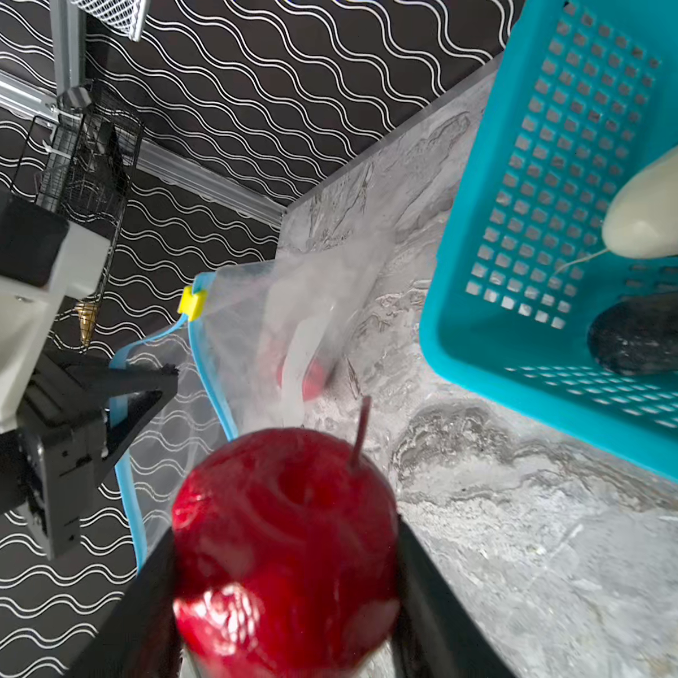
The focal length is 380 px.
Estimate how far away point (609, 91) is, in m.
0.235
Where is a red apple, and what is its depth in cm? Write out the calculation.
Position in the image: (283, 509)
Endpoints: (177, 556), (395, 551)
Apparent span = √((395 − 177)² + (556 − 551)²) = 218 px
Actual span ≈ 4.5 cm
Distance = focal length × actual span / apparent span = 380 × 4.5 / 218 = 7.8 cm
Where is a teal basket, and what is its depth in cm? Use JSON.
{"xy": [618, 74], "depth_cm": 23.5}
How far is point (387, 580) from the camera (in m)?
0.076
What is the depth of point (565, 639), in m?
0.221
